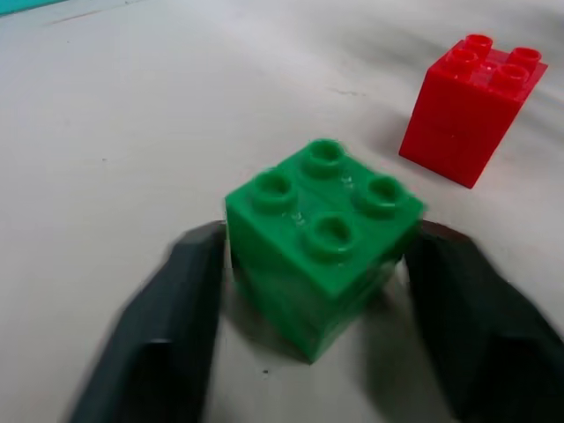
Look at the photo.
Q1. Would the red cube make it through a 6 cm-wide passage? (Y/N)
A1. Y

